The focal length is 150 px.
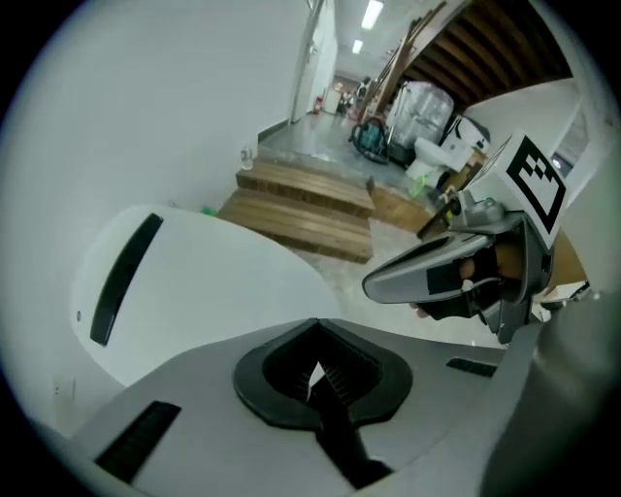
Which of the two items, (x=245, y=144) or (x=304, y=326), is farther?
(x=245, y=144)

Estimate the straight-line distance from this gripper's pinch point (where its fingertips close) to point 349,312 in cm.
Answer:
72.3

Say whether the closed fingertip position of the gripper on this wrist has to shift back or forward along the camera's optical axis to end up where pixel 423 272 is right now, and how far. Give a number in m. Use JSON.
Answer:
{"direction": "back", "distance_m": 0.033}

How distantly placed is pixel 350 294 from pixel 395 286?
776mm

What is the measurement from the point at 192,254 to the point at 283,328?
281mm

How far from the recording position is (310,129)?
161.1cm

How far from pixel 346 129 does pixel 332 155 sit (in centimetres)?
156.0

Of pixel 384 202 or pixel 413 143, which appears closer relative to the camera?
pixel 384 202

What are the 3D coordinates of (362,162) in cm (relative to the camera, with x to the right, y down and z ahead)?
(46.3, -83.3, 127.8)

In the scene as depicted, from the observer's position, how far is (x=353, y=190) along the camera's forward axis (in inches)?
42.22

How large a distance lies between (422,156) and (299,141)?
4.303 ft

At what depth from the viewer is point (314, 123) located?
1.90 metres

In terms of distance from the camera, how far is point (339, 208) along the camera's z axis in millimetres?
1017

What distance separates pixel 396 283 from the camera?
3.41 inches

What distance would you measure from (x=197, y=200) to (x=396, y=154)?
2.08 m

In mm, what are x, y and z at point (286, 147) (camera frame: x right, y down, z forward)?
(-240, -870, 1108)

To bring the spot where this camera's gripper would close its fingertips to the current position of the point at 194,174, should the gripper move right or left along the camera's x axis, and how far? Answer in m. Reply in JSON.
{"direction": "left", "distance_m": 0.554}

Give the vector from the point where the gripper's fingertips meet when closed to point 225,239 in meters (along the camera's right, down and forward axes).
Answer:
(-0.202, -0.073, 0.182)

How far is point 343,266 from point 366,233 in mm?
286

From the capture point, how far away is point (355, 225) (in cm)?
99.9

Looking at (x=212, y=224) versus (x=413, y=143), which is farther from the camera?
(x=413, y=143)

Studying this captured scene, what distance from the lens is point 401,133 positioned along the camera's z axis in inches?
53.72

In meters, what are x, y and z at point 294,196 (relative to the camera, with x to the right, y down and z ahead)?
(-0.140, -0.358, 0.982)

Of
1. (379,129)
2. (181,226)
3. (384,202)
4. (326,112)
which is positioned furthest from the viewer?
(326,112)

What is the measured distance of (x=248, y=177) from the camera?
2.935 feet

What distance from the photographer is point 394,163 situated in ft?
5.18

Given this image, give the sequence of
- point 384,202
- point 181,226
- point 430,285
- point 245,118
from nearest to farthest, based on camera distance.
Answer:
point 430,285, point 181,226, point 245,118, point 384,202
